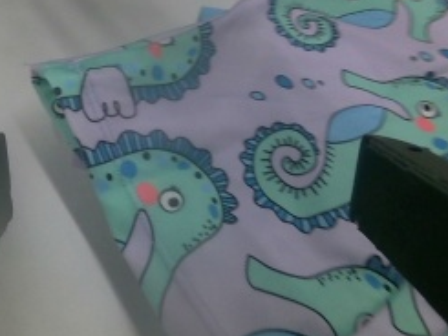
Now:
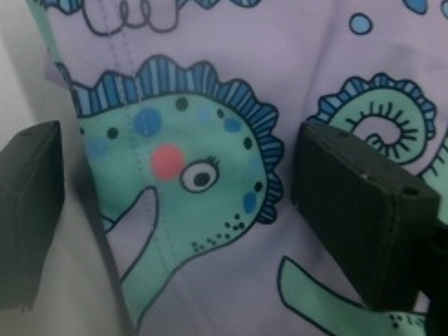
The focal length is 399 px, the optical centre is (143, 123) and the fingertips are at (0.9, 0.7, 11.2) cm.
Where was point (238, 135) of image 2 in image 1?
[189, 171]
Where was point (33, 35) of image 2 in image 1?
[55, 144]
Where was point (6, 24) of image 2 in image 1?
[35, 144]
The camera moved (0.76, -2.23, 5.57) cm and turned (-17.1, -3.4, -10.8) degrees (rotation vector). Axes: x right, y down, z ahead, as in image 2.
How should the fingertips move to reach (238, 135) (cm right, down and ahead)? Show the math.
Same point in image 1: (189, 171)
Lens distortion: small
With the camera's turn undone = (189, 171) rotated by (17.1, 3.4, 10.8) degrees = (215, 62)
Disparity in y = 62 - 135 = -73 px
Pixels from centre = 62 - 123 = -61 px
Depth = (focal length × move down - pixels from centre × move ahead) / disparity = (399 × (-2.23) - (-61) × 5.57) / (-73) = (-889.77 - (-339.77)) / (-73) = -550 / (-73) = 7.5 cm
Right of the camera = (x - centre x) × depth / focal length = (238 - 143) × 7.5 / 399 = 1.8 cm
Down from the camera = (y - centre y) × depth / focal length = (135 - 123) × 7.5 / 399 = 0.2 cm
From the fingertips = (right, down, depth) - fingertips = (1.8, 0.2, 7.5) - (0.9, 0.7, 11.2) = (0.9, -0.5, -3.7) cm
Between the fingers? maybe
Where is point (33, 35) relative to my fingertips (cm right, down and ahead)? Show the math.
Same point in image 1: (55, 144)
Lens distortion: small
With the camera's turn undone = (55, 144) rotated by (17.1, 3.4, 10.8) degrees = (86, 9)
Disparity in x = 86 - 33 = 53 px
Pixels from centre = 86 - 143 = -57 px
Depth = (focal length × move right - pixels from centre × move ahead) / disparity = (399 × 0.76 - (-57) × 5.57) / 53 = (303.24 - (-317.49)) / 53 = 620.73 / 53 = 11.7 cm
Right of the camera = (x - centre x) × depth / focal length = (33 - 143) × 11.7 / 399 = -3.2 cm
Down from the camera = (y - centre y) × depth / focal length = (35 - 123) × 11.7 / 399 = -2.6 cm
From the fingertips = (right, down, depth) - fingertips = (-3.2, -2.6, 11.7) - (0.9, 0.7, 11.2) = (-4.1, -3.3, 0.5) cm
Between the fingers? no
